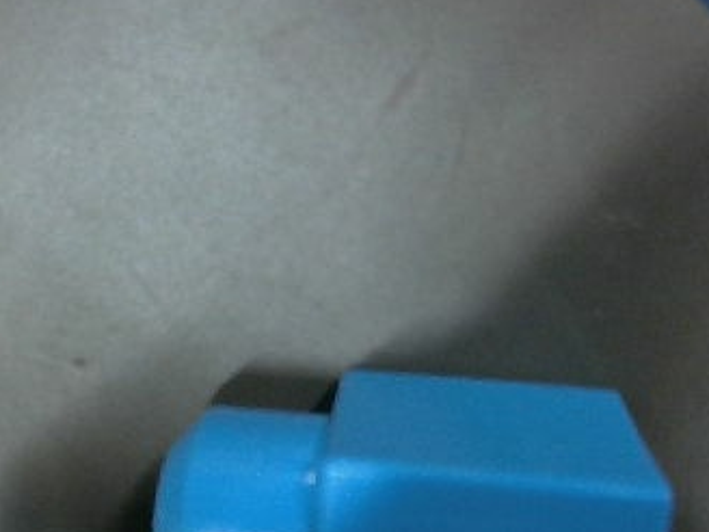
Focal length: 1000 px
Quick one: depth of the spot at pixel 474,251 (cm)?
approximately 13.4 cm

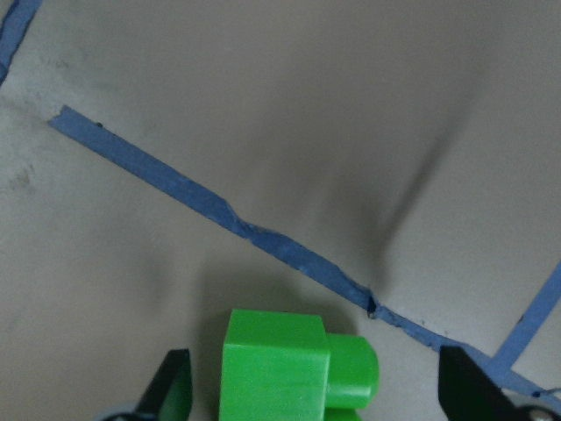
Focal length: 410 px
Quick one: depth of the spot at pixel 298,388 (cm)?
approximately 14.2 cm

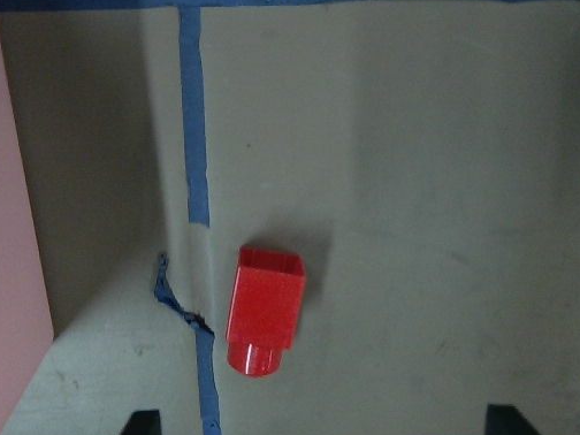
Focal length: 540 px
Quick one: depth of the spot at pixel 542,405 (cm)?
approximately 29.5 cm

